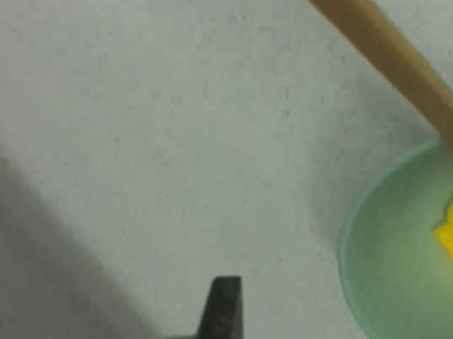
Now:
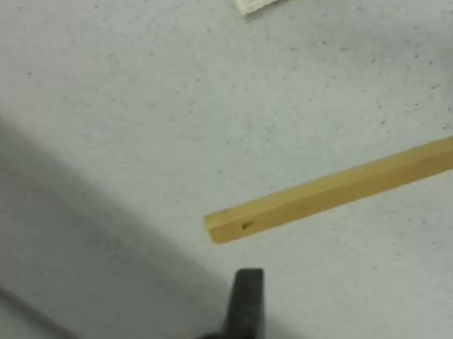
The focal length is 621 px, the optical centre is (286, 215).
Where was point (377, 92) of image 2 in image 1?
[287, 81]
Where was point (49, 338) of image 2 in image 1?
out of view
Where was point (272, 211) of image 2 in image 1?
moved
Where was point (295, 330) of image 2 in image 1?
[166, 333]
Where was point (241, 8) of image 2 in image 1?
out of view
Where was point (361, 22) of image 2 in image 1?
[283, 3]
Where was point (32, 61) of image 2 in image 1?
out of view
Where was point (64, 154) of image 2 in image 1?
out of view
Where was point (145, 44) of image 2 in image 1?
out of view
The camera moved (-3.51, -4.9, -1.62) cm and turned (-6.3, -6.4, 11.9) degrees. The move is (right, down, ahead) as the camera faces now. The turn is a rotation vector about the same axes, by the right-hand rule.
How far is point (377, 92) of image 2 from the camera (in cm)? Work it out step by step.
Same point in image 1: (287, 81)
Lens distortion: small
With the camera's turn undone = (287, 81) rotated by (6.3, 6.4, -11.9) degrees = (321, 3)
Parallax in y = 3 - 92 = -89 px
Pixels from centre = 3 - 215 = -212 px
Depth = (focal length * move down - pixels from centre * move ahead) / parallax = (621 * (-4.9) - (-212) * (-1.62)) / (-89) = (-3042.9 - 343.44) / (-89) = -3386.34 / (-89) = 38.0 cm
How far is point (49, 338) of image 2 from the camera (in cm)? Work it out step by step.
Same point in image 1: out of view, so can't triangulate
Depth ≈ 47.7 cm
